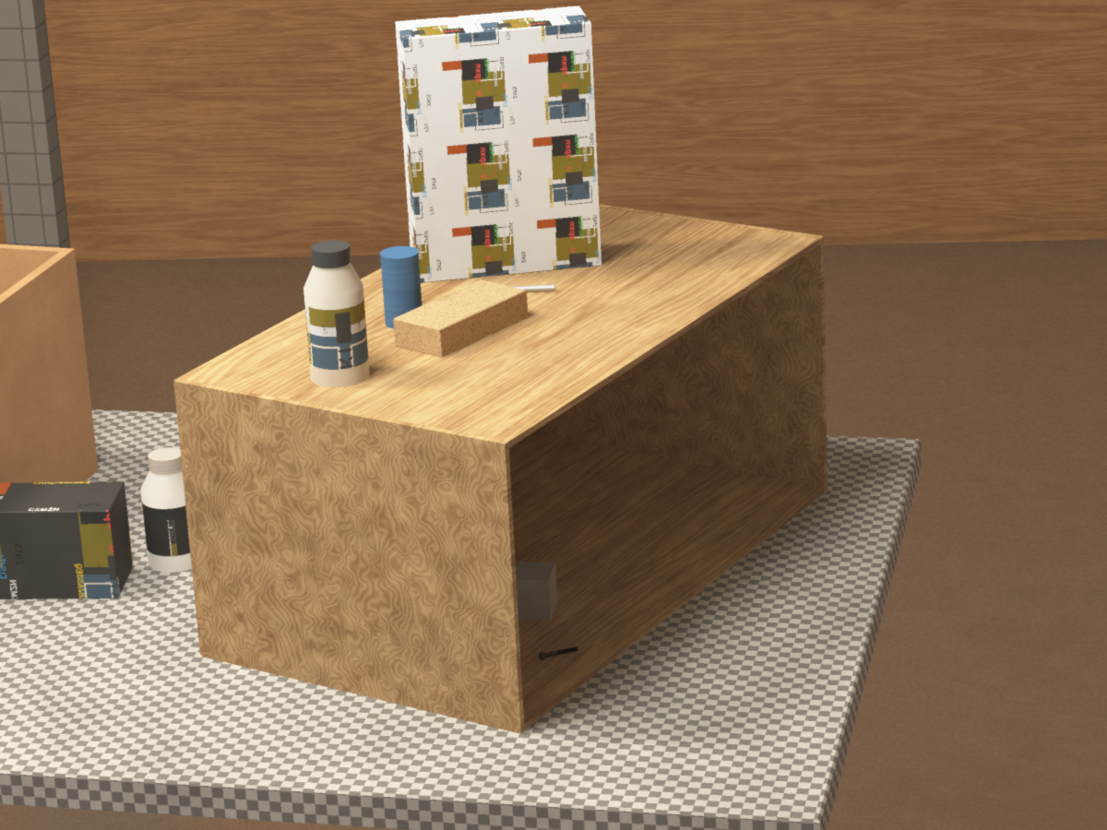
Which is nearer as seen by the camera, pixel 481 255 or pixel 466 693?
pixel 466 693

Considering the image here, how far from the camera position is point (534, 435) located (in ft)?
9.871

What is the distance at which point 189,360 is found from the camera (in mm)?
5297

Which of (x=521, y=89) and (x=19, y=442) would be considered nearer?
(x=521, y=89)

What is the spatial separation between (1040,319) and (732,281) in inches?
105.99

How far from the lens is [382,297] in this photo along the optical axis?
2684mm

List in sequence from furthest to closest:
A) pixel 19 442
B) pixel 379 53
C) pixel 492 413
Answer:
pixel 379 53, pixel 19 442, pixel 492 413

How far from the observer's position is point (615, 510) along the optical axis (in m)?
2.836

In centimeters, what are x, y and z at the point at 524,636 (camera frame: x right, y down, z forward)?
(-2.4, 18.1, 260.4)

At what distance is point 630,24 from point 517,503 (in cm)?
281.5

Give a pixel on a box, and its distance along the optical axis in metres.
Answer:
(500, 143), 2.678 metres

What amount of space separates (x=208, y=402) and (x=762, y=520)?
55.1 centimetres

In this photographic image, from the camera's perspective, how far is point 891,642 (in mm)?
4188

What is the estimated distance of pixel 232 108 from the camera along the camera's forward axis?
5.673 m

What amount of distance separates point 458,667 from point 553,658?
0.403 feet

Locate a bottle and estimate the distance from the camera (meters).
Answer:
(335, 317), 2.471 meters

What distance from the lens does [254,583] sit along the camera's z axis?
8.366 ft

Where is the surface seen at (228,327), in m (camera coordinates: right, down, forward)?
(-0.555, -0.149, 5.435)

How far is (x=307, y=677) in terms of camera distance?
8.381 ft
